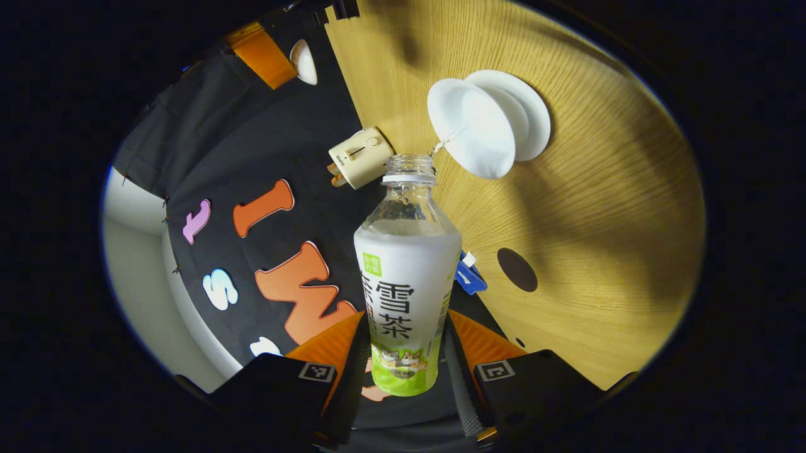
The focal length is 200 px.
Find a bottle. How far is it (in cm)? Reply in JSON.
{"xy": [407, 238], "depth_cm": 8.5}
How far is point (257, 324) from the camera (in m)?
0.54
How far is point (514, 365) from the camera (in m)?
0.06
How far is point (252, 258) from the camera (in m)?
0.58
